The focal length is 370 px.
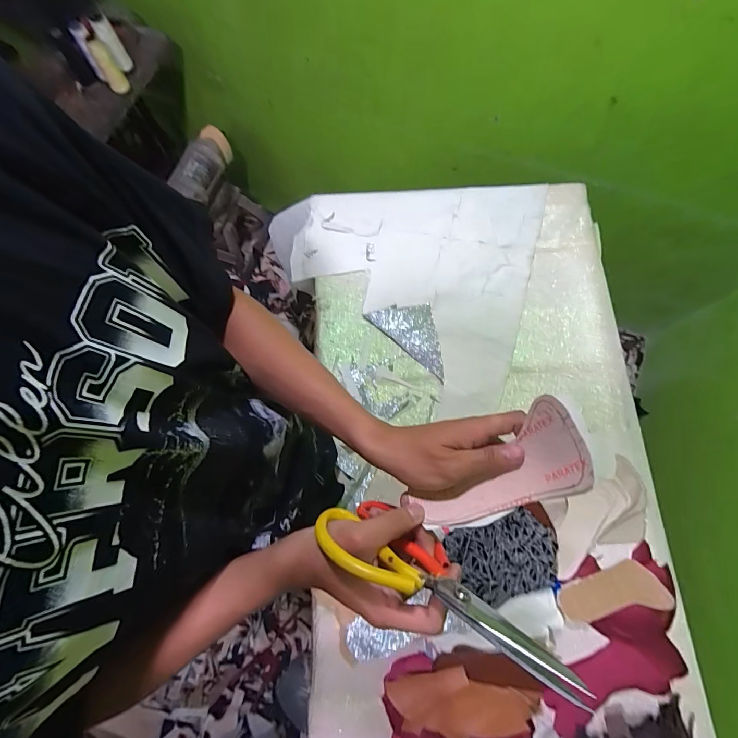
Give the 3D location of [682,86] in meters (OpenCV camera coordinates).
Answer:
(0.650, -0.586, 0.764)

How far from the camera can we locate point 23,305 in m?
0.184

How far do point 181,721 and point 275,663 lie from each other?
1.073ft

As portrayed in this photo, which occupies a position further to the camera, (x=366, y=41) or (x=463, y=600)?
(x=366, y=41)

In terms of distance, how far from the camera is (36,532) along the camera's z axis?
185 mm

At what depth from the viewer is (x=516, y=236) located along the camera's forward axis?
2.628ft

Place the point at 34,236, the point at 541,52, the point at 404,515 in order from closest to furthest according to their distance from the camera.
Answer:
the point at 34,236, the point at 404,515, the point at 541,52

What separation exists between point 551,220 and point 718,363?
0.766 m

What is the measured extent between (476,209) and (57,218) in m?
0.780

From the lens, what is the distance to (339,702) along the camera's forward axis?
585 mm

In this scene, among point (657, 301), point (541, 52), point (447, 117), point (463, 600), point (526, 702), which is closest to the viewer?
point (463, 600)

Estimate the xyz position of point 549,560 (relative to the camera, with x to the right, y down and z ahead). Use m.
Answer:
(0.279, 0.296, 0.570)

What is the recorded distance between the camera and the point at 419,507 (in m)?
0.321

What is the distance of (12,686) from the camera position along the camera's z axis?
0.187 metres

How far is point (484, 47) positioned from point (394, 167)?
39.9 centimetres

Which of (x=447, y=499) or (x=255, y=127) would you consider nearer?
(x=447, y=499)

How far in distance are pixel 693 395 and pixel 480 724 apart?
44.25 inches

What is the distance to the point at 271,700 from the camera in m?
1.185

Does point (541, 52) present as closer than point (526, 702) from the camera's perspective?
No

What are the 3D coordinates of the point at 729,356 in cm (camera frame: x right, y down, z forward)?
(104.3, -3.7, 106.5)

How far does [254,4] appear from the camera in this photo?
2.920ft

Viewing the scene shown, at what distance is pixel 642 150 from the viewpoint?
34.95 inches

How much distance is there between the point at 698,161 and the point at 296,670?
1753mm
